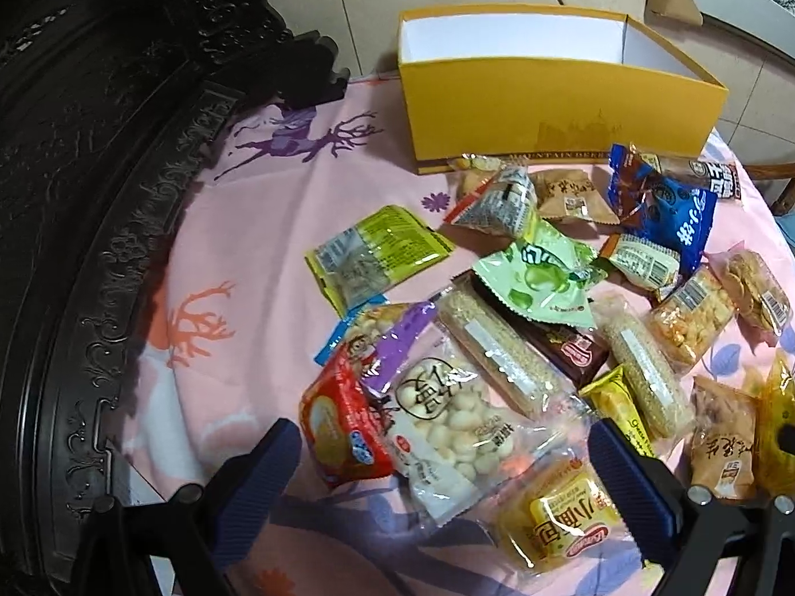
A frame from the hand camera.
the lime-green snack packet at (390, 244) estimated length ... 10.3 cm
